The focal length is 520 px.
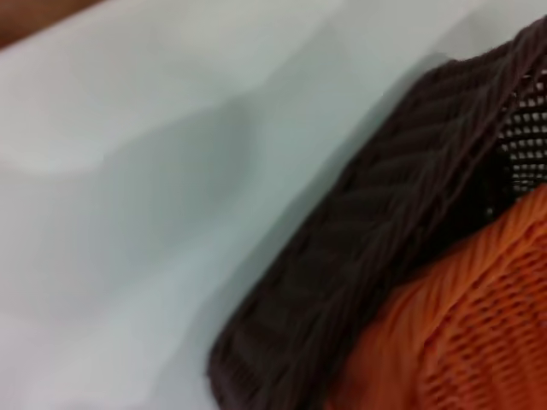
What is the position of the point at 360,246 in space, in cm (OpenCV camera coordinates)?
(3.4, 1.7, 21.6)

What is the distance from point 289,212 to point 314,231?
2.1 cm

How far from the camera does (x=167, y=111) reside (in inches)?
8.87

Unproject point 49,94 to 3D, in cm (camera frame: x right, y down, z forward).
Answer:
(-8.6, -4.2, 19.4)

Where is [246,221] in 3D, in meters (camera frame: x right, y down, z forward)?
(-0.017, 0.008, 0.264)

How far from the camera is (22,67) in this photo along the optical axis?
18.7 centimetres

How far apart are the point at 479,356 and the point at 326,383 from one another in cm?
15.5

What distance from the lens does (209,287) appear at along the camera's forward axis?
0.258 m

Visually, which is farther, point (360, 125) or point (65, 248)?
point (360, 125)

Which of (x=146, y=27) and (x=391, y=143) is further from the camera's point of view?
(x=391, y=143)

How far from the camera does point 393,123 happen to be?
0.300 metres

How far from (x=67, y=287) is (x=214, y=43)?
0.402ft

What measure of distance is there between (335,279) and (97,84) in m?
0.122

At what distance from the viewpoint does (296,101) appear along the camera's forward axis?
0.270 meters

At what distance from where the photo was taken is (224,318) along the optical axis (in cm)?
26.8

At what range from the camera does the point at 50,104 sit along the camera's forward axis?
19.5cm

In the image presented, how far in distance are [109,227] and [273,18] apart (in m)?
0.125

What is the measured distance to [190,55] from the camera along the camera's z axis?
227 mm

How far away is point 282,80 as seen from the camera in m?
0.262

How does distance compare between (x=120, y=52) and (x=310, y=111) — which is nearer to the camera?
(x=120, y=52)
